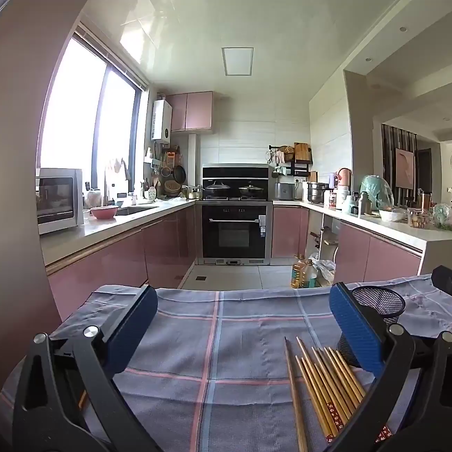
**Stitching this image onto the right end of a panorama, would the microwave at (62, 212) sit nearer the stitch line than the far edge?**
Yes.

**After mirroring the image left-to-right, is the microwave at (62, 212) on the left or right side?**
Right.

